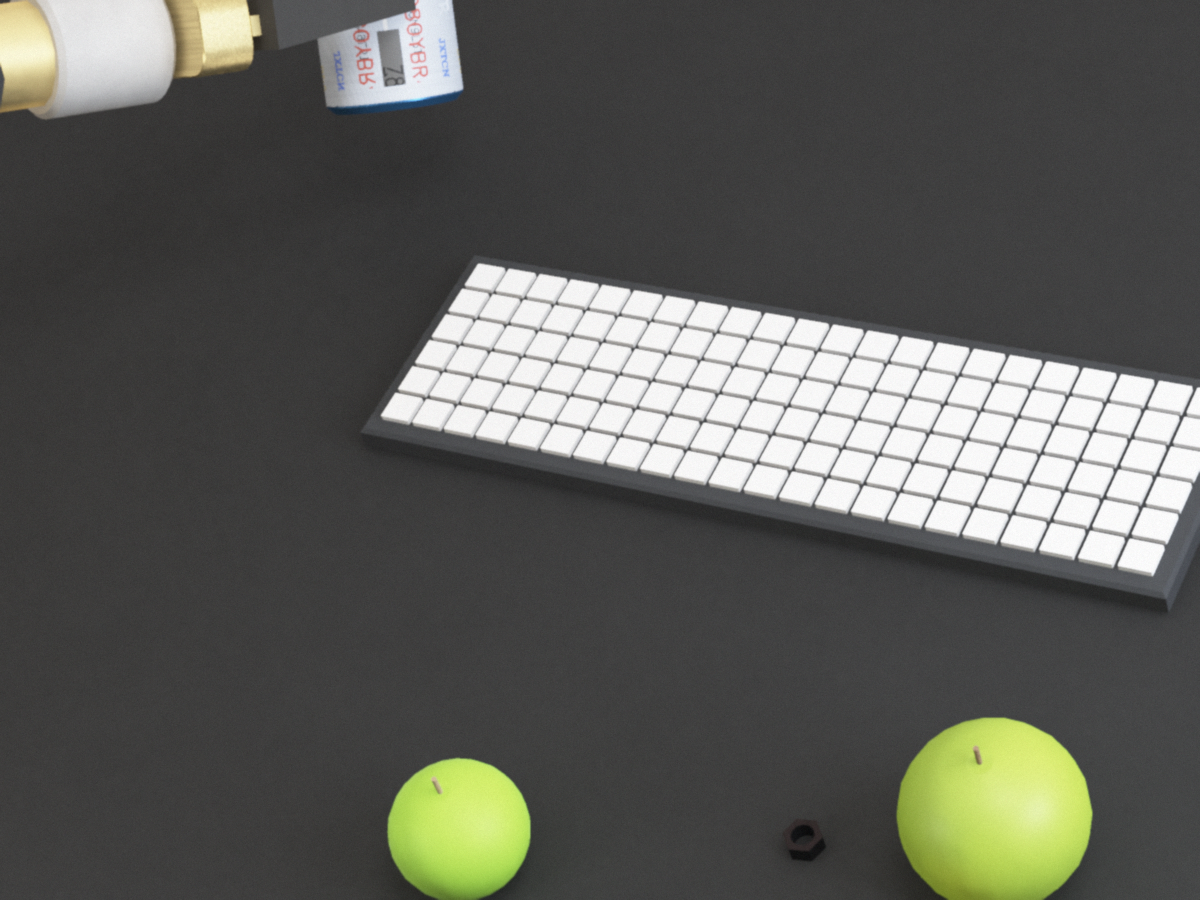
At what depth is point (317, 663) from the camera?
4.852 feet

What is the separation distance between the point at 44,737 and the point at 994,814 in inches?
19.81

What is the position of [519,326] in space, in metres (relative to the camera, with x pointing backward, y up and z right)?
(-1.580, 0.064, -0.042)

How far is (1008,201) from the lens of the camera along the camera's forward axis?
157.1 cm

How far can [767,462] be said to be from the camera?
1.47 metres

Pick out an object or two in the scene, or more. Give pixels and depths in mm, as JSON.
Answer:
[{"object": "keyboard", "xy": [812, 427], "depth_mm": 1480}]

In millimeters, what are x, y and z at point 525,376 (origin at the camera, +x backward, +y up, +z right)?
(-1551, 38, -38)

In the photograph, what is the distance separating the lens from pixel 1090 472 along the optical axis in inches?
55.65

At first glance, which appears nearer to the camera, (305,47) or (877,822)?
(877,822)

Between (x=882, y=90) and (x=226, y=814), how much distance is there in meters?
0.54

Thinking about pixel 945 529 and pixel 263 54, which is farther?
pixel 263 54

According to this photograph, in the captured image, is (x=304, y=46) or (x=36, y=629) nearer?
(x=36, y=629)

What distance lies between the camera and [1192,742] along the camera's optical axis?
4.330 ft

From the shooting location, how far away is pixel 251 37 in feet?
4.98

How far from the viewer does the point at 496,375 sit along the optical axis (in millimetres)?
1556

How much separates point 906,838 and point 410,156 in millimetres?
605

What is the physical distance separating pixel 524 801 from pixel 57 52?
434 mm

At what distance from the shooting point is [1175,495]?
1.39 metres
